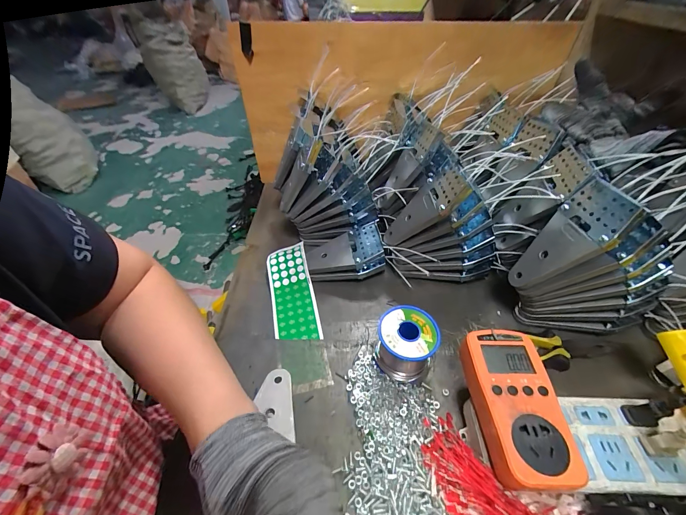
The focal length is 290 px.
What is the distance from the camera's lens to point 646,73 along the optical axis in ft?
1.523

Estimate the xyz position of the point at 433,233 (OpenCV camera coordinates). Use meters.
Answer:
(0.119, -0.031, 0.384)

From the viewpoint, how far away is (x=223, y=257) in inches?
67.13

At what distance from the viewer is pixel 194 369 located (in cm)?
25.7

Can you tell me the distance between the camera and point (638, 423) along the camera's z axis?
277 millimetres

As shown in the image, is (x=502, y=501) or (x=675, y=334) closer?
(x=502, y=501)

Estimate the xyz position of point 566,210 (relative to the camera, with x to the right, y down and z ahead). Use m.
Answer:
(0.251, -0.053, 0.329)

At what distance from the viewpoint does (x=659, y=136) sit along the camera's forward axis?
305 mm

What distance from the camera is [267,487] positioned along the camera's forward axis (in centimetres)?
17.0

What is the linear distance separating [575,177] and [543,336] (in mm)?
192

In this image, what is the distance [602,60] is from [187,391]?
0.712 metres

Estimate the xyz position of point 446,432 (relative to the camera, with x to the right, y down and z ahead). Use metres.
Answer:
(0.104, 0.177, 0.295)

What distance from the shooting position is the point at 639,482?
9.78 inches

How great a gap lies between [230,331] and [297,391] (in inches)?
5.10

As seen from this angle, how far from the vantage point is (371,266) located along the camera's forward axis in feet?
1.435

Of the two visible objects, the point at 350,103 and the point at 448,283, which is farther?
the point at 350,103

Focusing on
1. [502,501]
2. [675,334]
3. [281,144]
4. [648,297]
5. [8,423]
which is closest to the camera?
[8,423]

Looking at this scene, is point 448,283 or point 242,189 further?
point 242,189

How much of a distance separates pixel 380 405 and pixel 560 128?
40.7cm

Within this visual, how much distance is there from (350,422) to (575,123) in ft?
1.481

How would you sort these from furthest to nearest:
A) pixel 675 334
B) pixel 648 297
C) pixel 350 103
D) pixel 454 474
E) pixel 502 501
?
pixel 350 103, pixel 648 297, pixel 675 334, pixel 454 474, pixel 502 501

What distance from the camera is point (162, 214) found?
2.085 meters

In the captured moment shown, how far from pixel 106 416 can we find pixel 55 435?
3.8 centimetres
